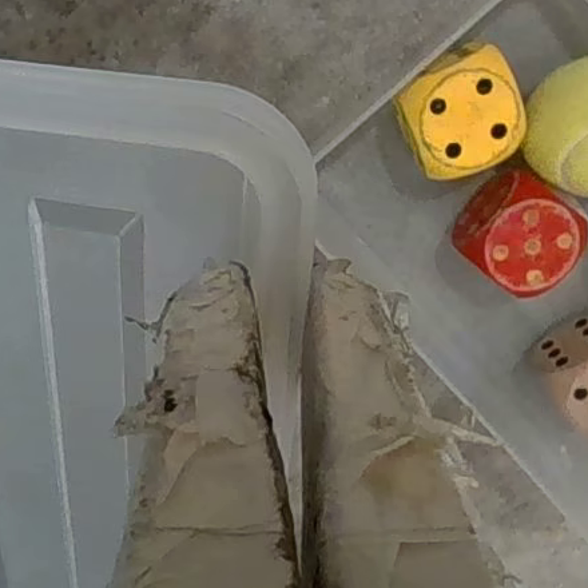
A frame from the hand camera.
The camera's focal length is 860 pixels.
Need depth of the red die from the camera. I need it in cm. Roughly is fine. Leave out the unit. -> 40
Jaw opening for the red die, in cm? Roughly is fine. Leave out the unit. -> 6
